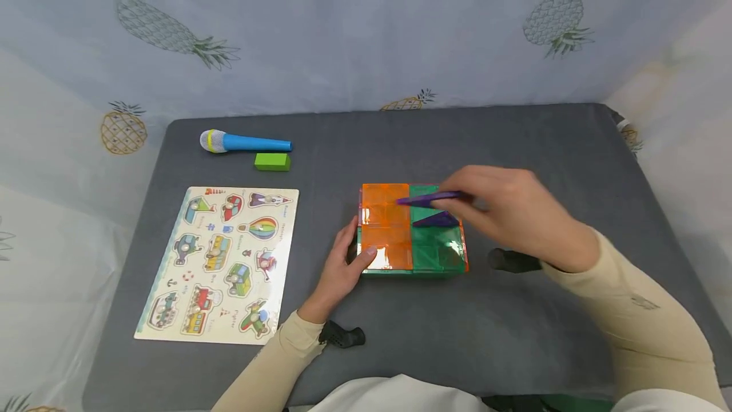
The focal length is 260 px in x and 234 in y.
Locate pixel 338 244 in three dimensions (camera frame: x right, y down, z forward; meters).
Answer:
(-0.044, 0.068, 0.412)

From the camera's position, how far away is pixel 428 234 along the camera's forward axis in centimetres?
40.8

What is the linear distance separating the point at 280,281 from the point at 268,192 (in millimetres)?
190

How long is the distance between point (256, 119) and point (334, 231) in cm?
34.7

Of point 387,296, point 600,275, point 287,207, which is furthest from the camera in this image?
point 287,207

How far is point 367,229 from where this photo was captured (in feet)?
1.344

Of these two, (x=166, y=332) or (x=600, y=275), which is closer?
(x=600, y=275)

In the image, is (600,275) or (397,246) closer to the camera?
(600,275)

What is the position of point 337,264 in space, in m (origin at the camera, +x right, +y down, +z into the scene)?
(-0.042, 0.097, 0.388)

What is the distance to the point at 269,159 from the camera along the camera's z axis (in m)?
0.520

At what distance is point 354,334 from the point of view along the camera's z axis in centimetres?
38.9

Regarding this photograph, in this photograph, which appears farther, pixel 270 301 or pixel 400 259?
pixel 270 301

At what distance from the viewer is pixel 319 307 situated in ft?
1.197

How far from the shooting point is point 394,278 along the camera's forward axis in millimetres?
440

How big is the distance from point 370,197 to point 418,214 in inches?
3.25

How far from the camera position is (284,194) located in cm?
51.5

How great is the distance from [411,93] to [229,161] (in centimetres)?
41.6

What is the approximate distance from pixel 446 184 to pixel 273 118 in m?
0.486

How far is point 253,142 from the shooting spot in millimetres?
539

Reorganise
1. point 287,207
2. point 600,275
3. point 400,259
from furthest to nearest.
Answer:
point 287,207 > point 400,259 > point 600,275

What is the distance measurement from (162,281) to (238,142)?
312mm

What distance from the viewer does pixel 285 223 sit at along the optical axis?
0.494m

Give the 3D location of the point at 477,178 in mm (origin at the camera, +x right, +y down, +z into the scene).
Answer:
(100, -27, 239)
